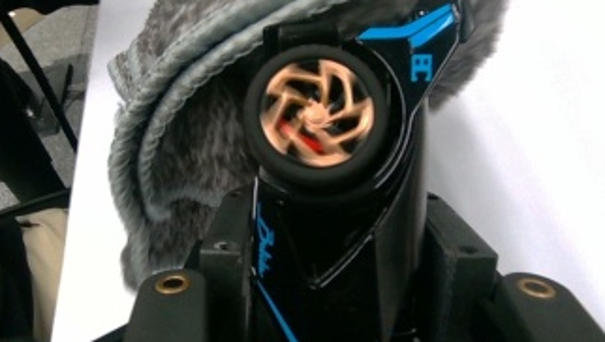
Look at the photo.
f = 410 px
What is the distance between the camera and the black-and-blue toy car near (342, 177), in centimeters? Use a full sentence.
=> The black-and-blue toy car near (342, 177) lies at roughly 6.6 centimeters from the camera.
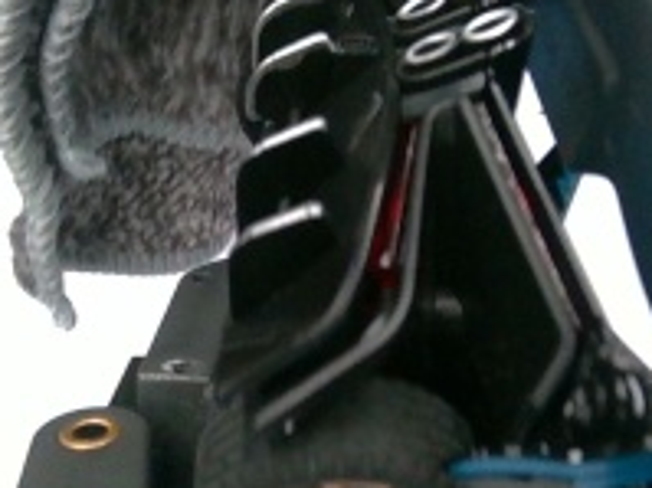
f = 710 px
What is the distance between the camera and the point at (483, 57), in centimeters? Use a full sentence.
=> The point at (483, 57) lies at roughly 6.6 centimeters from the camera.
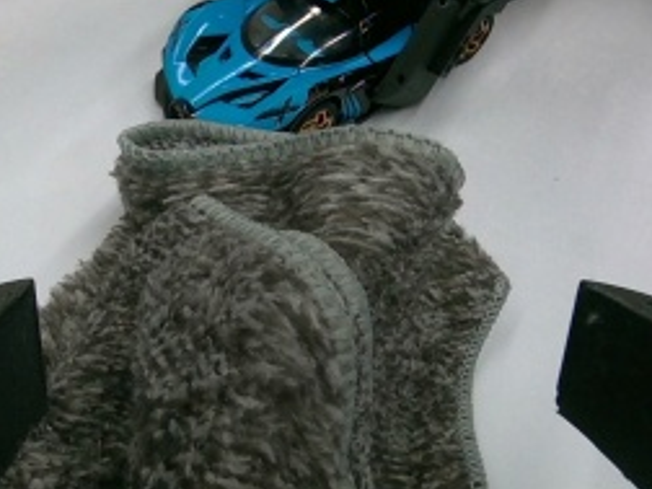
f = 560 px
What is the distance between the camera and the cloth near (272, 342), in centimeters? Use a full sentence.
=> The cloth near (272, 342) lies at roughly 9.0 centimeters from the camera.
